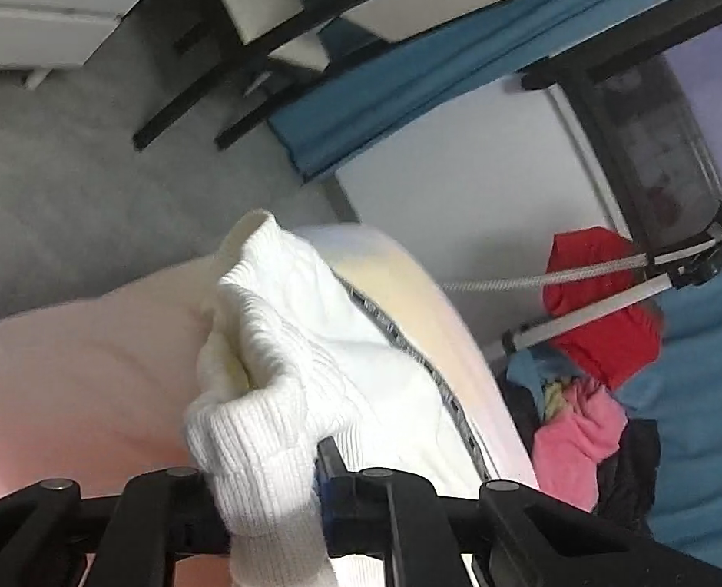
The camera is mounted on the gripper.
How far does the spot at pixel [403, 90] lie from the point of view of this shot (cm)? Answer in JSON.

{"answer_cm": 181.9}

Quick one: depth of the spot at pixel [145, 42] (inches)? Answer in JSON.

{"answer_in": 63.0}

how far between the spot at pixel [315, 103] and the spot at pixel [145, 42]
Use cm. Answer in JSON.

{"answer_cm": 61.1}

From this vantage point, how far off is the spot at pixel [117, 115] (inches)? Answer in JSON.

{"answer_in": 55.0}

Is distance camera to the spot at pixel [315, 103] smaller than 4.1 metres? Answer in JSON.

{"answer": true}

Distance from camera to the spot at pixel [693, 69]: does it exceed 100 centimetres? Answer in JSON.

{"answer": true}

